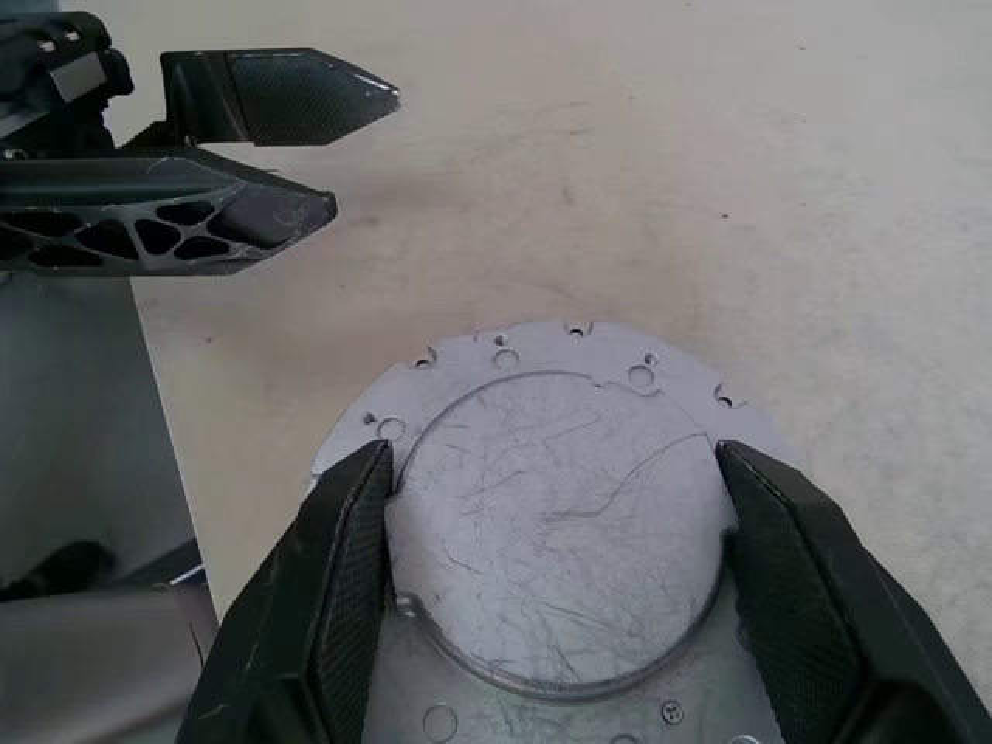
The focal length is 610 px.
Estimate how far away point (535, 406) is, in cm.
10.6
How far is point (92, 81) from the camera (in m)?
0.137
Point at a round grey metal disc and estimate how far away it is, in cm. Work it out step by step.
Pixel: (560, 512)
Opposite edges: (425, 356), (695, 627)
Size in pixels = √((695 - 425)² + (627 - 356)²) = 383 px
True size ≈ 6.4 cm
Depth = focal length × true size / size in pixels = 610 × 6.4 / 383 = 10.2 cm
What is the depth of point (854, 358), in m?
0.162
